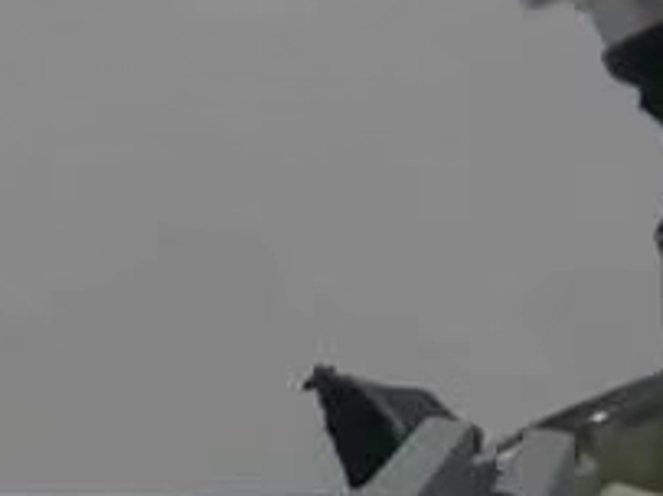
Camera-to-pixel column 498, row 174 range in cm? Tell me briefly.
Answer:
Roughly 76.4 cm from the viewpoint.
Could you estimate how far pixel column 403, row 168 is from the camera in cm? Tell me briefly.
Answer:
Approximately 74.1 cm.
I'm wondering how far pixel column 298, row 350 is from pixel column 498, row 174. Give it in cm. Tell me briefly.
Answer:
18.3 cm
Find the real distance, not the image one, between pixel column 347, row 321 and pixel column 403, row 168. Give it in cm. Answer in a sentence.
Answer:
I'd say 10.9 cm.
